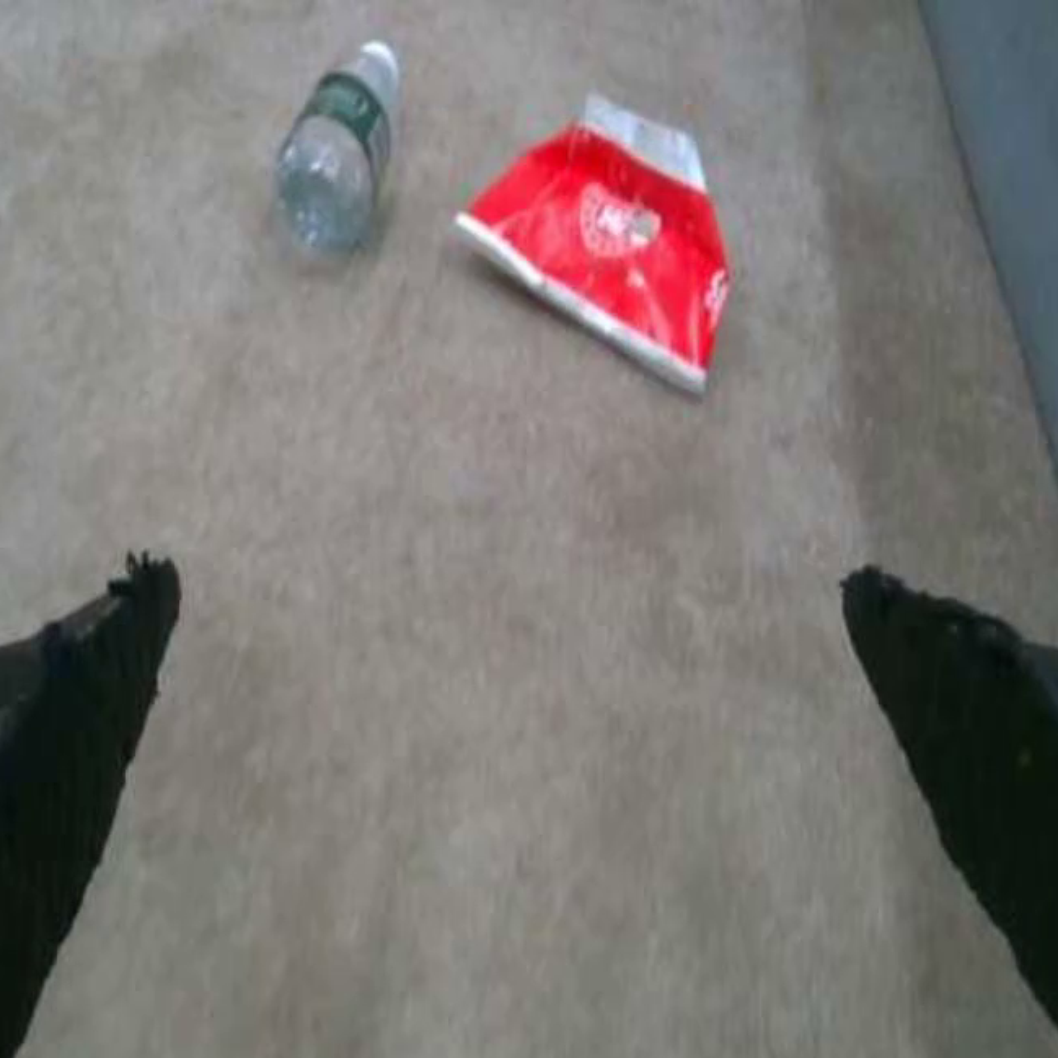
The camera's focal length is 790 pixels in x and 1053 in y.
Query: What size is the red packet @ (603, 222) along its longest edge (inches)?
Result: 5.6 inches
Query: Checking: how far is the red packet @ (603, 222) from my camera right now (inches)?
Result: 18.3 inches
